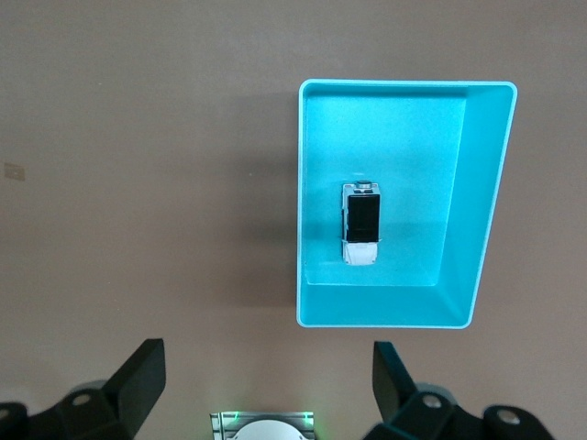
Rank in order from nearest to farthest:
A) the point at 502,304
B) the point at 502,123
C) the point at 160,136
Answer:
1. the point at 502,123
2. the point at 160,136
3. the point at 502,304

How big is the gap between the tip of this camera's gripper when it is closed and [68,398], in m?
0.083

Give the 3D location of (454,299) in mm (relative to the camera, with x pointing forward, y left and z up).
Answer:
(517, -232, -114)

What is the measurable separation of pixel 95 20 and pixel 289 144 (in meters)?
0.299

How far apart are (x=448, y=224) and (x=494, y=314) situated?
19.4cm

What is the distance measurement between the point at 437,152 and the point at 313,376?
0.438m

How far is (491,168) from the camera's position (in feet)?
1.408

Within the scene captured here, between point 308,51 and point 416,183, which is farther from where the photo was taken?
point 416,183

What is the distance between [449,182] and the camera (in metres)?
0.521

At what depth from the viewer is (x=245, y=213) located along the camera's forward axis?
1.782 ft

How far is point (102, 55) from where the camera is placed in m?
0.473

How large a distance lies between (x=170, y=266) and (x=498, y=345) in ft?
1.896

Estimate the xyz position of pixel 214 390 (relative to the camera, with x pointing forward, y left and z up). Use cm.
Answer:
(65.7, 15.2, -31.6)

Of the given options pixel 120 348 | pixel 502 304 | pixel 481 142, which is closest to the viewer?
pixel 481 142

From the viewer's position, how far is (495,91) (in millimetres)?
413

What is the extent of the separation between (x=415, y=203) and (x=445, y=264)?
107 mm

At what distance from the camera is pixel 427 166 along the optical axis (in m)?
0.514

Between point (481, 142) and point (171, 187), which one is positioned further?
point (171, 187)

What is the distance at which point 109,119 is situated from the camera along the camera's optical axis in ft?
1.640

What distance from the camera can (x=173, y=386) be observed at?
0.655 metres

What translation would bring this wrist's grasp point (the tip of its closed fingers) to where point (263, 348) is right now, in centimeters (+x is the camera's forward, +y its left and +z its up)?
(46.0, 4.6, -16.5)

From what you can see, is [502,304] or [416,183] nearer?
[416,183]

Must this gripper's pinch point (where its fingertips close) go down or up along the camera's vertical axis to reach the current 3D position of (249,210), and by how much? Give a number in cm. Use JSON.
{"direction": "up", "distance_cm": 7.7}

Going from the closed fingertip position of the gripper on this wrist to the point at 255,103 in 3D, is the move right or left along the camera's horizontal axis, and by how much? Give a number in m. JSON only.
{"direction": "left", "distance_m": 0.045}

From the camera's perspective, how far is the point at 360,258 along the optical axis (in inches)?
20.69

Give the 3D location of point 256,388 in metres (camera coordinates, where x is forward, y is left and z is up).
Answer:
(0.653, 0.073, -0.309)

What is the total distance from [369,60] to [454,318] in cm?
37.4
